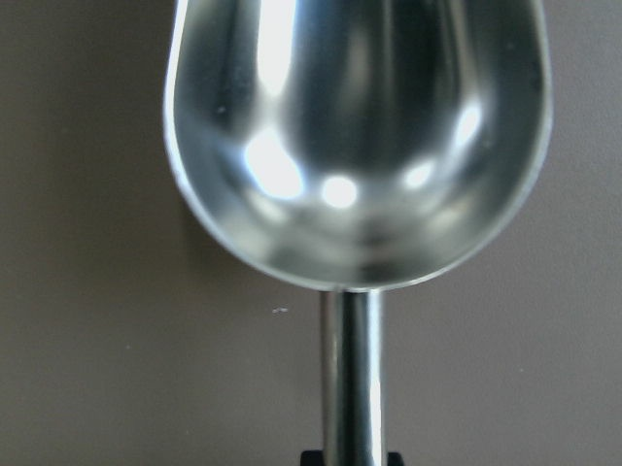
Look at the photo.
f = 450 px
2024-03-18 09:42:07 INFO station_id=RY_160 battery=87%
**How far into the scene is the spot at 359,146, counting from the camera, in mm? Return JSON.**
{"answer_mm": 126}

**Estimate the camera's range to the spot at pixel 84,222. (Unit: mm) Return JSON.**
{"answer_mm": 159}

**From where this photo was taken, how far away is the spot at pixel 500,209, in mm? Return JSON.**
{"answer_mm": 117}

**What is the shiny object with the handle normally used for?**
Scooping up dry goods or ice

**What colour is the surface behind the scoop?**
The surface is a brownish grey.

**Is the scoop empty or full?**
It is empty.

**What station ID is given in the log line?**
RY_160

